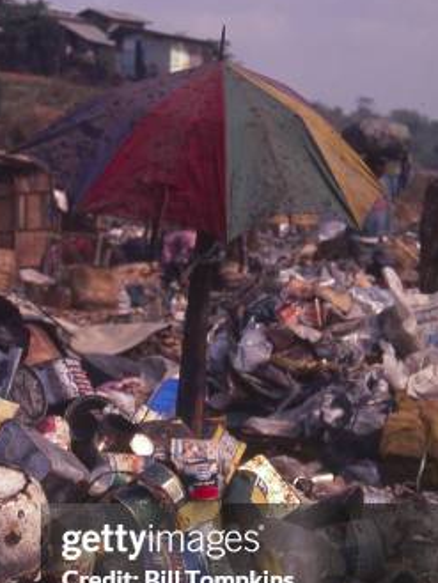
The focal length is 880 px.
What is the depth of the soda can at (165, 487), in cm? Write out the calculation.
Edge pixels: (145, 466), (182, 503)
Actual size ≈ 22.1 cm
Size in the image = sqrt((182 - 145)^2 + (503 - 466)^2) = 52 px
Depth = focal length * actual size / size in the image = 880 * 22.1 / 52 = 374.0 cm
